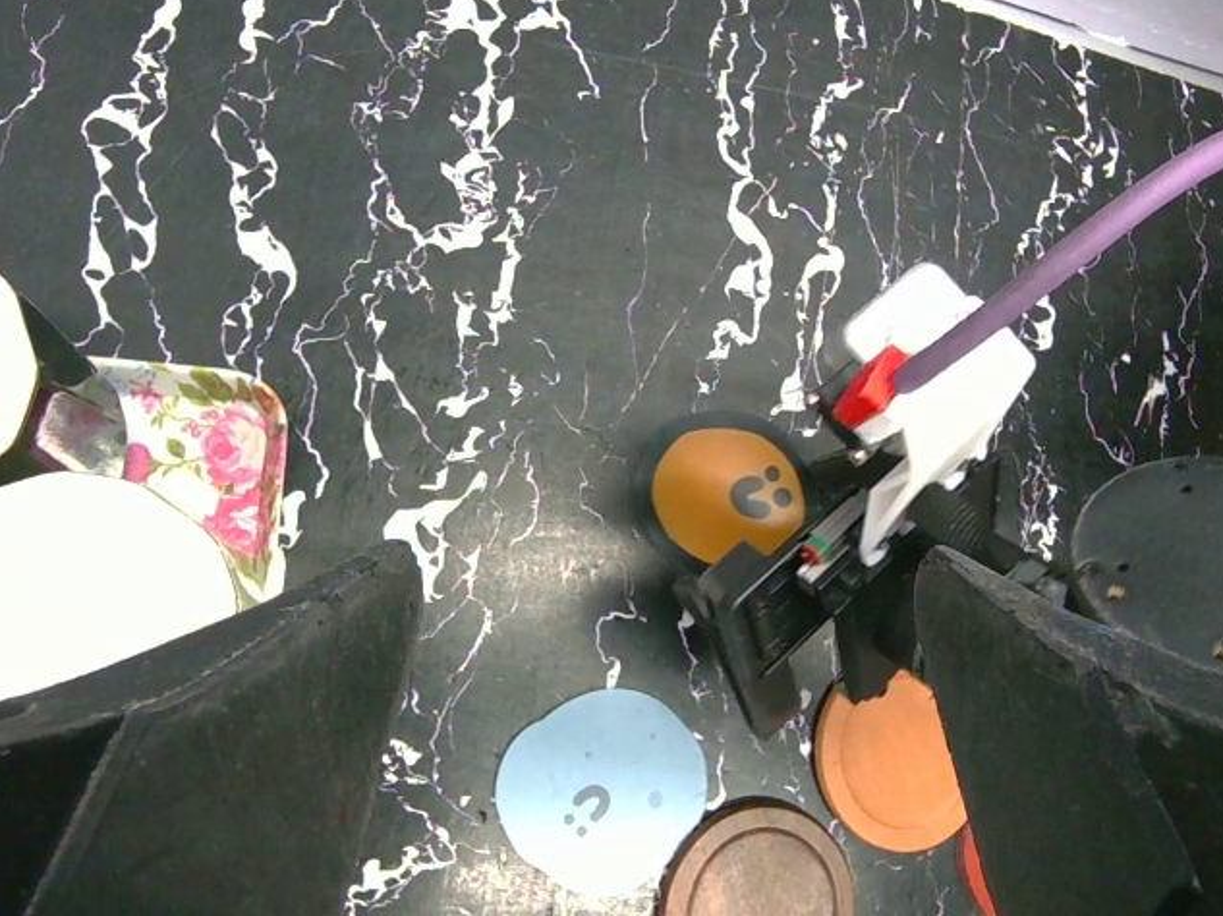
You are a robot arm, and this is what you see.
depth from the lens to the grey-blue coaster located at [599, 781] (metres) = 0.35
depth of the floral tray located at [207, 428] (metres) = 0.33
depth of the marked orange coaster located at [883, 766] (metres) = 0.38
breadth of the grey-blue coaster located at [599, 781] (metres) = 0.08
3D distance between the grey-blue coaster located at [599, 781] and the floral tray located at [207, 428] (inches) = 8
